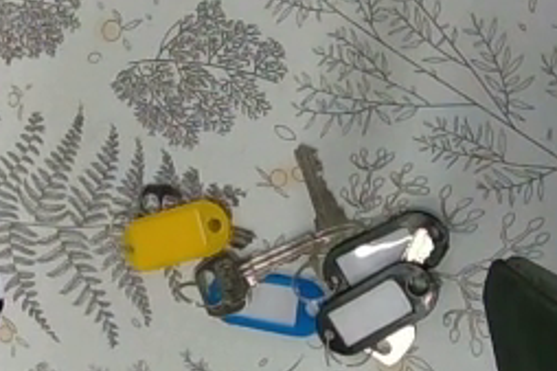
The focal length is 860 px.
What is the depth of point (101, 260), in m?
0.363
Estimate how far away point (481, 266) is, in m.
0.304
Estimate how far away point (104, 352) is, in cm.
36.4
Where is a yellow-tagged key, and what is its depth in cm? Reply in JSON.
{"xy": [191, 229], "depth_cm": 34.1}
